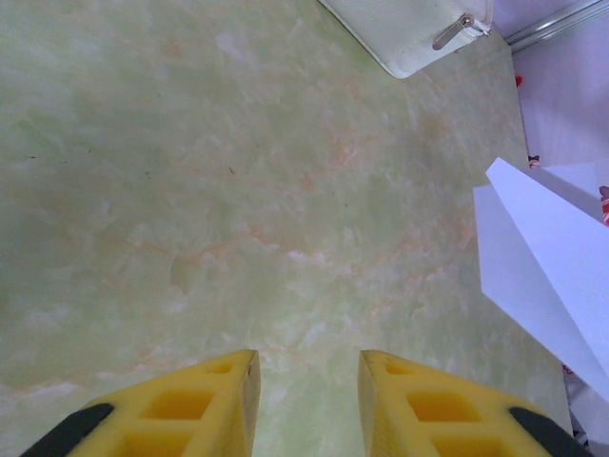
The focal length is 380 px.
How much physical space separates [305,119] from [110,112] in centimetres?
14.4

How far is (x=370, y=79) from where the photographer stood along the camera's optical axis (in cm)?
36.4

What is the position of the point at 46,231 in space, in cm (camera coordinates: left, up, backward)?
(11.4, -0.2, -16.3)

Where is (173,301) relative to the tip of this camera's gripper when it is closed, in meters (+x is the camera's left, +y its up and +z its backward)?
(0.070, -0.009, -0.101)

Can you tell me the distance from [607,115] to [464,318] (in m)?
0.51

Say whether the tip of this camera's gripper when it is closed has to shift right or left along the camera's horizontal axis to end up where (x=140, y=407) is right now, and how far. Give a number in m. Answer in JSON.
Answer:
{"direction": "left", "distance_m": 0.029}

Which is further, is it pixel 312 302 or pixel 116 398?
pixel 312 302

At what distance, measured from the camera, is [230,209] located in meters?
0.23

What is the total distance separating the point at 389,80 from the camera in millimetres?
388

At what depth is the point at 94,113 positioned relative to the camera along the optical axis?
18.5cm

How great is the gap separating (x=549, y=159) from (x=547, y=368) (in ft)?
1.26

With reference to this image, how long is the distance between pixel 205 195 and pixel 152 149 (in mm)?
38

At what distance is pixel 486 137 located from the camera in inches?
21.93

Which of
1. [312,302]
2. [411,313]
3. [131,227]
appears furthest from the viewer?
[411,313]

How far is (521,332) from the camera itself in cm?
51.7

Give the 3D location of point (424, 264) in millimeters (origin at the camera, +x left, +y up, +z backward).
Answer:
(-120, -36, -372)

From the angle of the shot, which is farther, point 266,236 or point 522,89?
point 522,89

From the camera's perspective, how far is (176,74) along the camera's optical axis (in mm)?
220

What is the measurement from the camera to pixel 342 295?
28.4cm

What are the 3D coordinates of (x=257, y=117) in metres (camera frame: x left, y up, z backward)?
(0.032, 0.076, -0.257)

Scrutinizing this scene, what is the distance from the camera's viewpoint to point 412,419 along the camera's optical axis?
61 mm

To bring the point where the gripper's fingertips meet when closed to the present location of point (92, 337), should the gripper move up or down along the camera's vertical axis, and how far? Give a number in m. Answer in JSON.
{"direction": "down", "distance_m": 0.020}

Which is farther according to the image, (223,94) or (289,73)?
(289,73)

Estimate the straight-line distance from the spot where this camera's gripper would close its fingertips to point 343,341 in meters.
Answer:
0.19

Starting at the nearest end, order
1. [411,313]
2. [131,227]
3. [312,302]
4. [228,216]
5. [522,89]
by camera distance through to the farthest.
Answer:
[131,227] < [228,216] < [312,302] < [411,313] < [522,89]

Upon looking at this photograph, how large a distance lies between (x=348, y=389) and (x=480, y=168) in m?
0.38

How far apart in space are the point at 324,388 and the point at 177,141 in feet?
0.61
